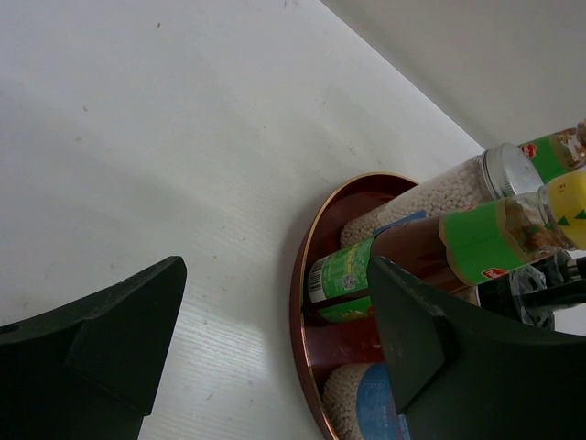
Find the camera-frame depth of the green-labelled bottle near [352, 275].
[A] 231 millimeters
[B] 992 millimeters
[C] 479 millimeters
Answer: A
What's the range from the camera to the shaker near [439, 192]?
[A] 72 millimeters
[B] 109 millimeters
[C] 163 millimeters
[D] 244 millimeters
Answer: D
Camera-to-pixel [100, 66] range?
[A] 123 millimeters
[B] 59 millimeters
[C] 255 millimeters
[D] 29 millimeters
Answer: C
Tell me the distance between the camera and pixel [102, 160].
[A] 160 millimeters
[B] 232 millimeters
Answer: B
